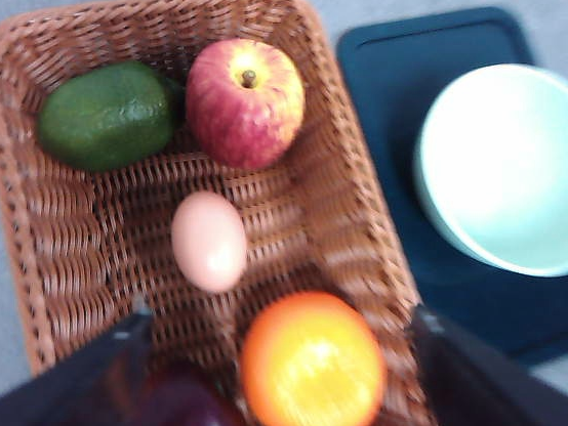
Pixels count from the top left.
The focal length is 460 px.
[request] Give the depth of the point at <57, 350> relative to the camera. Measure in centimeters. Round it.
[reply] The camera is 23 centimetres from the point at <57, 350>.
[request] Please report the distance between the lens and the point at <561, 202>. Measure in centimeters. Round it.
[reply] That's 33 centimetres.
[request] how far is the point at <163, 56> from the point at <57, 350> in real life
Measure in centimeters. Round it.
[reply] Best guess: 19 centimetres.
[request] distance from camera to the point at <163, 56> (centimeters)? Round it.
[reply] Somewhere near 30 centimetres.
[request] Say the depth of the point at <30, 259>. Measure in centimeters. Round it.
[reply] It's 23 centimetres away.
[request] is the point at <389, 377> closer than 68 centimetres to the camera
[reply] Yes
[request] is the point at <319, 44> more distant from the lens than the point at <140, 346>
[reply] Yes
